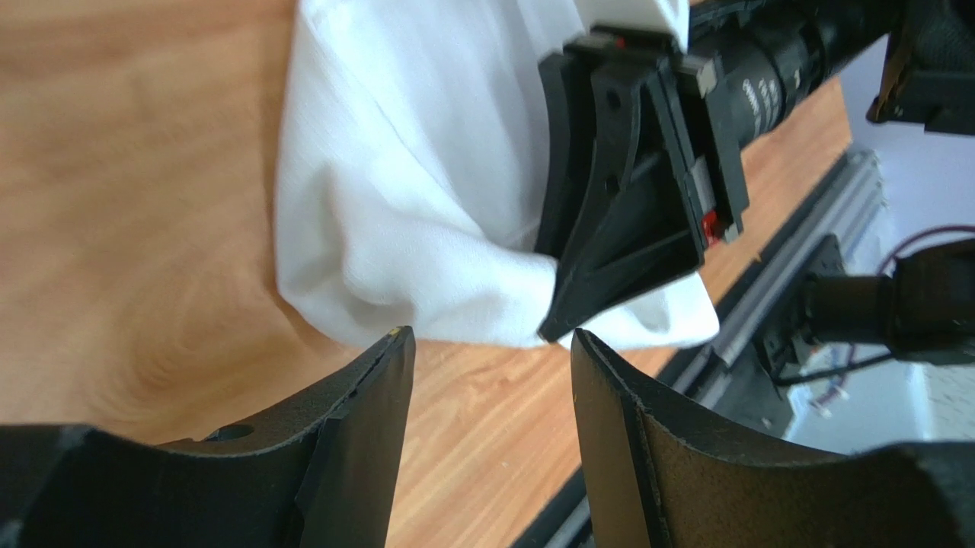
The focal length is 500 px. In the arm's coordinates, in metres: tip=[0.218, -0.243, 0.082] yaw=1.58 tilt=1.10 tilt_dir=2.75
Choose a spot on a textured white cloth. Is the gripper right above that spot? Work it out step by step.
Textured white cloth: at (414, 157)
Spot straight below the gripper: (383, 334)
Gap right in the image ~ 0.012 m
Gap up in the image ~ 0.079 m
Image right, in the arm's axes = (cos(yaw), sin(yaw)) = (cos(1.58), sin(1.58)) = (-0.009, 1.000)
Image up, in the arm's axes = (-sin(yaw), cos(yaw)) = (-1.000, -0.009)
Move = gap right * image right + gap up * image up = 0.012 * (-0.009, 1.000) + 0.079 * (-1.000, -0.009) = (-0.079, 0.011) m
New position = tip + move = (0.218, -0.243) + (-0.079, 0.011) = (0.139, -0.232) m
Distance to move = sqrt((-0.079)**2 + 0.011**2) = 0.080 m
Lined up (within 0.02 m)? 0.080 >= 0.02, so no
